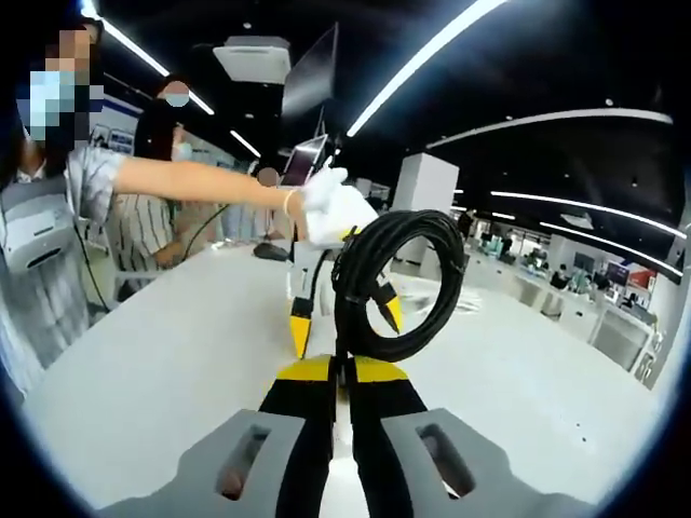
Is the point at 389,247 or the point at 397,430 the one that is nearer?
the point at 397,430

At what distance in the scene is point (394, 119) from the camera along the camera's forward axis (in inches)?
137.74

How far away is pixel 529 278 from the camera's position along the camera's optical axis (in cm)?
200.0

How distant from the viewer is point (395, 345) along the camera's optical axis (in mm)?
124

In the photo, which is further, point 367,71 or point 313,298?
point 367,71

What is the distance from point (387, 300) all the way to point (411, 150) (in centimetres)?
522.7

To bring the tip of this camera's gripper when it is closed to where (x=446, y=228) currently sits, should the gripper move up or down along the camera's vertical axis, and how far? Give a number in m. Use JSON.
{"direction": "up", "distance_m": 0.072}

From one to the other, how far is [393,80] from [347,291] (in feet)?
9.446

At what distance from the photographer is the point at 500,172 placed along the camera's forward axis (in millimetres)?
3615

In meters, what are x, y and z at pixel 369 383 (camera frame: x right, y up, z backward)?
(0.011, -0.053, -0.085)

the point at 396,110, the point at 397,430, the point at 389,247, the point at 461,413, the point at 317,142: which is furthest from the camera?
the point at 396,110

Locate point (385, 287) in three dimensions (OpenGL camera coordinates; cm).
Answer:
(5.5, -3.8, -29.5)

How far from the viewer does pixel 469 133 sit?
2.916m

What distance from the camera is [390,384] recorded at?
3.27 inches

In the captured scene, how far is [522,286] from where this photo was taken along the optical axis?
1.940 metres

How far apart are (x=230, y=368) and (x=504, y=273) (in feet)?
8.842

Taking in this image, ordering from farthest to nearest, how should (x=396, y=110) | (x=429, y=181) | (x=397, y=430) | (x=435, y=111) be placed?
(x=429, y=181), (x=396, y=110), (x=435, y=111), (x=397, y=430)

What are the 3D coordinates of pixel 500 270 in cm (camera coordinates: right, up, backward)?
(178.4, -13.5, -216.6)

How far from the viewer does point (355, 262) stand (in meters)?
0.100

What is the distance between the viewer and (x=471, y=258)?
8.553 feet

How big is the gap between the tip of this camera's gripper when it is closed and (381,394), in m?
0.051

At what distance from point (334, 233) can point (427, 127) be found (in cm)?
421.2

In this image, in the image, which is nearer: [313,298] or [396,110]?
[313,298]

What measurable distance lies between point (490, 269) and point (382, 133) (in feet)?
11.521

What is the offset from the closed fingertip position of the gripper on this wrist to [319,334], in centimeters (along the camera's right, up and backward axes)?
(-4.6, -4.8, -17.1)

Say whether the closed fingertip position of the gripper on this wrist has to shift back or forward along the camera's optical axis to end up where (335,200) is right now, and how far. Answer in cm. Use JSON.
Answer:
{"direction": "forward", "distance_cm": 9.0}

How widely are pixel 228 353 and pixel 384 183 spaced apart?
18.666 ft
